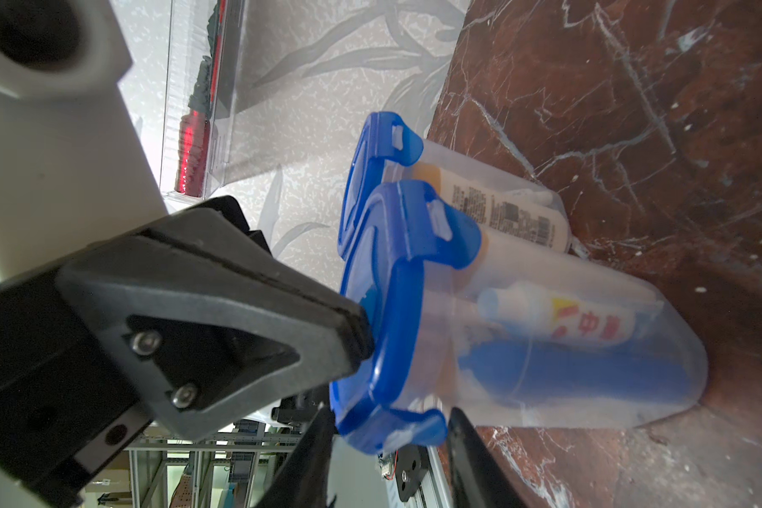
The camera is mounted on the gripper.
**Question:** What's the vertical misalignment between the gripper heading and the blue clip lid at pixel (411, 230), seen in the wrist cam, in centimeters? No need to be exact.
**Answer:** Jog 6 cm up.

